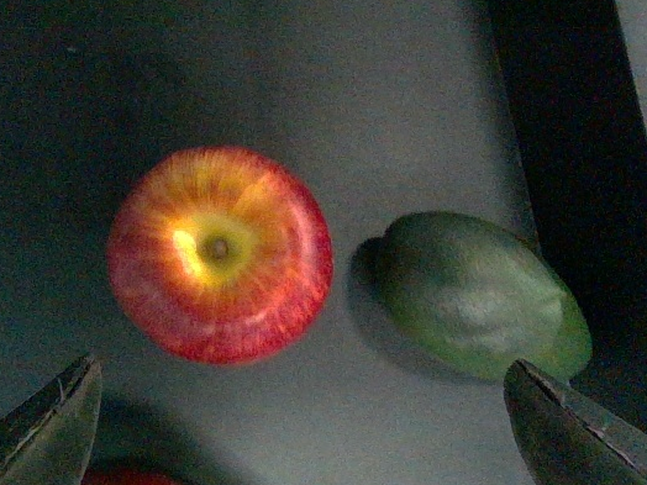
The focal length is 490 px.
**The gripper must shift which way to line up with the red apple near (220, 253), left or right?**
Left, as far as I can tell.

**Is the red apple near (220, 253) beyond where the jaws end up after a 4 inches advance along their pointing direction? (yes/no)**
no

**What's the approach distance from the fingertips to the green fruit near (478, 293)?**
7.4 centimeters in the pointing direction.

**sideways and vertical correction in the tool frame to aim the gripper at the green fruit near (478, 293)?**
It's 7.1 centimeters to the right and 2.9 centimeters down.

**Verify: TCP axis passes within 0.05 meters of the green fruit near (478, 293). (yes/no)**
no

